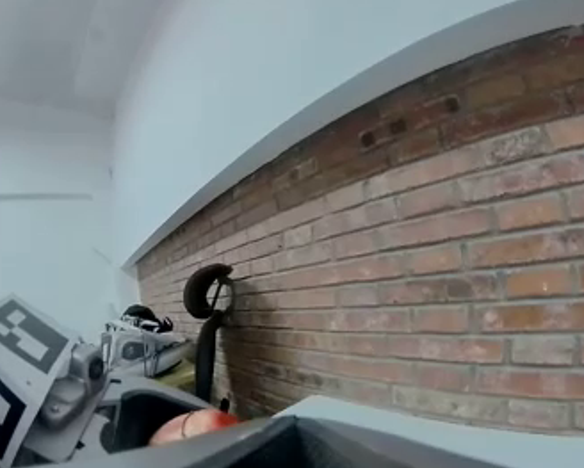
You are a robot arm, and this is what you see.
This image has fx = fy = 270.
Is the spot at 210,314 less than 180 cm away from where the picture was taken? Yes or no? yes
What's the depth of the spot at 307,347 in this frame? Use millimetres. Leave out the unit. 693
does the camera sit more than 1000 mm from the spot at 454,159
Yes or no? no
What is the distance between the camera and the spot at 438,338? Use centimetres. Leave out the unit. 44
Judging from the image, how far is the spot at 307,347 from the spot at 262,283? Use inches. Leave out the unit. 10
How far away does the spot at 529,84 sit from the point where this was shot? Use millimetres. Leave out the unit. 351
